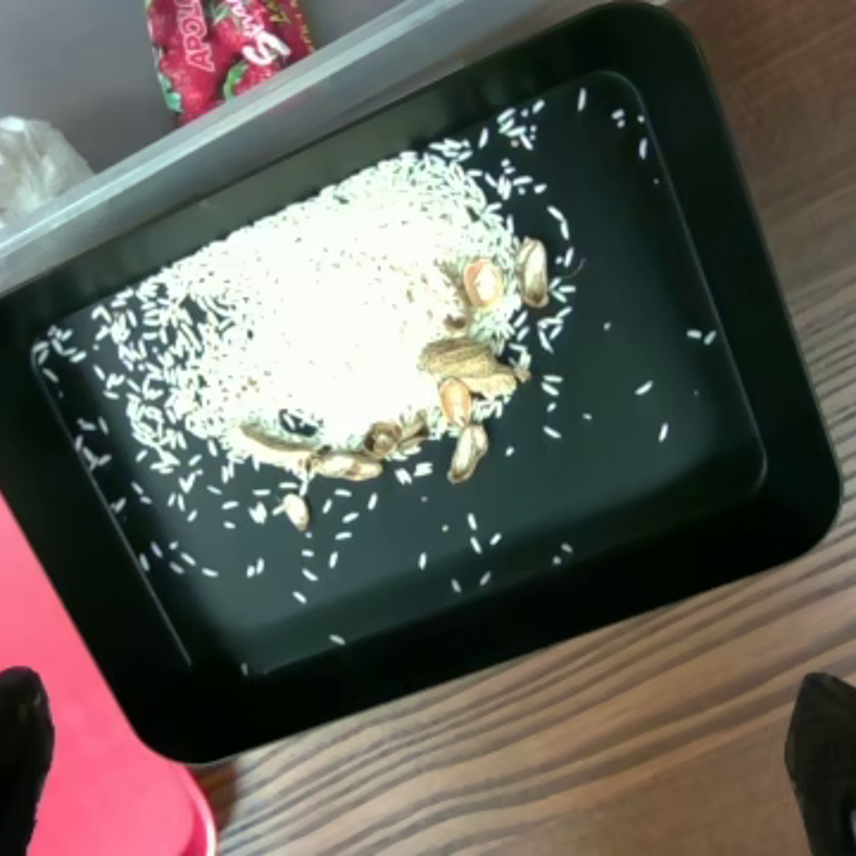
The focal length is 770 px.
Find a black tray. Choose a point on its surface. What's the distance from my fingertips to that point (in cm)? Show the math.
Where the fingertips would meet: pixel (416, 709), depth ≈ 9.5 cm
Black tray: pixel (681, 512), depth ≈ 29.6 cm
Ahead = object depth - fingertip depth = 29.6 - 9.5 = 20.1 cm
Right of the fingertips ≈ 10.1 cm
Down from the fingertips ≈ -0.2 cm
Straight-line distance = √(ahead² + right² + down²) = √(20.1² + 10.1² + (-0.2)²) = 22.5 cm
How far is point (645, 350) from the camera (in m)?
0.28
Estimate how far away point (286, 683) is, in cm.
31.8
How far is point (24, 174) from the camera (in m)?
0.23
